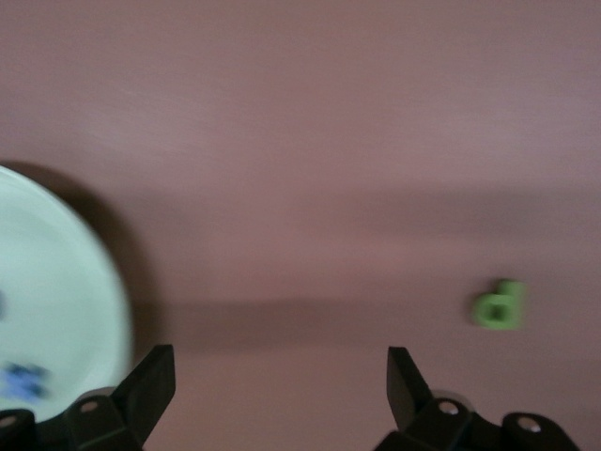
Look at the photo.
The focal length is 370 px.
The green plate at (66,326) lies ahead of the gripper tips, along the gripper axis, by 7.3 centimetres.
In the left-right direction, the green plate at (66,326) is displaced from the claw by 14.7 centimetres left.
